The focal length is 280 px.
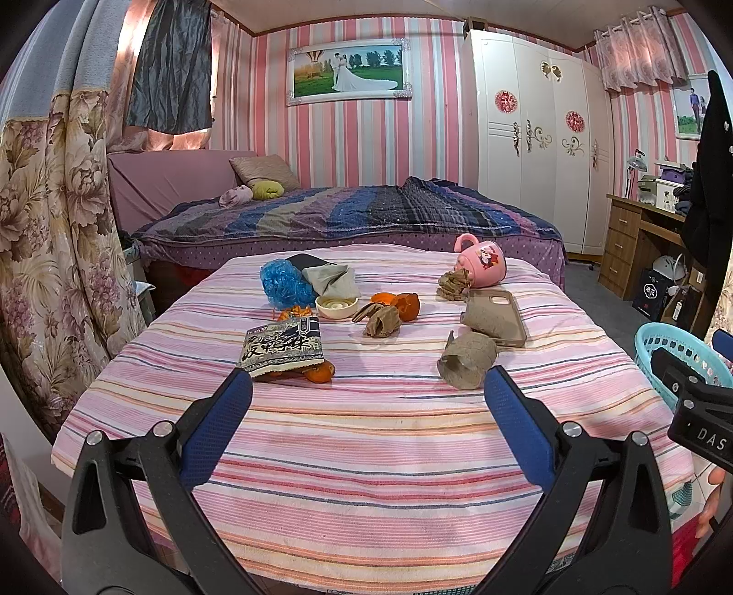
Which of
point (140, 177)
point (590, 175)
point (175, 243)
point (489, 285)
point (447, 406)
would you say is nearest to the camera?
point (447, 406)

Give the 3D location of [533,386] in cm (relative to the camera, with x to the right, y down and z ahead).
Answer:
(17.2, 9.8, 24.3)

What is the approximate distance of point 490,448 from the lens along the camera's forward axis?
0.19 meters

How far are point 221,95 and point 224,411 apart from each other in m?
3.02

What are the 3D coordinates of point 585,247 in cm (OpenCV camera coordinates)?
(217.7, -43.7, 216.7)

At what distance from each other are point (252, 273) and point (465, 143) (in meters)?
2.80

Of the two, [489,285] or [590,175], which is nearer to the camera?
[489,285]

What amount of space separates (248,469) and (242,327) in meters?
0.23

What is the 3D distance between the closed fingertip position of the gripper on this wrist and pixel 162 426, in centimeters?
9.2

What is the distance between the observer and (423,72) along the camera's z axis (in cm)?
225.6

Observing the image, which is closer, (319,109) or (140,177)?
(140,177)

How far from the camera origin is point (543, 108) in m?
1.76

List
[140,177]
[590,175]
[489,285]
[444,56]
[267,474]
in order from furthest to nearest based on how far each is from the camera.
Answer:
[444,56], [590,175], [140,177], [489,285], [267,474]

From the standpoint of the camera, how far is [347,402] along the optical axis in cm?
24.5

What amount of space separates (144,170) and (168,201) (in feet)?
0.95

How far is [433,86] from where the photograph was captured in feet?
7.60

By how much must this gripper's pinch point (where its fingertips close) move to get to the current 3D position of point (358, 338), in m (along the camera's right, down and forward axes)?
(-0.009, 0.022, 0.215)

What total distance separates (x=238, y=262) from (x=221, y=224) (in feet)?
2.33

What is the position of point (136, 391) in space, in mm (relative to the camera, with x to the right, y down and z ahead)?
(-259, 113, 226)

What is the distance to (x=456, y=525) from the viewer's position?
0.429 feet

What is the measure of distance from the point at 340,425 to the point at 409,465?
6.9 centimetres

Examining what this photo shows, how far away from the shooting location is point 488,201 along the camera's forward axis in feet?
5.06

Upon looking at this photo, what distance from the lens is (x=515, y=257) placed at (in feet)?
3.22

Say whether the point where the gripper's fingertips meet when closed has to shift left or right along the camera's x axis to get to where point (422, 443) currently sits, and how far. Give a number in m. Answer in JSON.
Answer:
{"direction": "right", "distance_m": 0.045}

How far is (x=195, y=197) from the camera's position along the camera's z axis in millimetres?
1738

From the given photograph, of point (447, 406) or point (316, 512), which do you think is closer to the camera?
point (316, 512)

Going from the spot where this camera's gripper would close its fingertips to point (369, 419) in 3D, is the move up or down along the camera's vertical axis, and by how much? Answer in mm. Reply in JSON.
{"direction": "down", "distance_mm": 75}
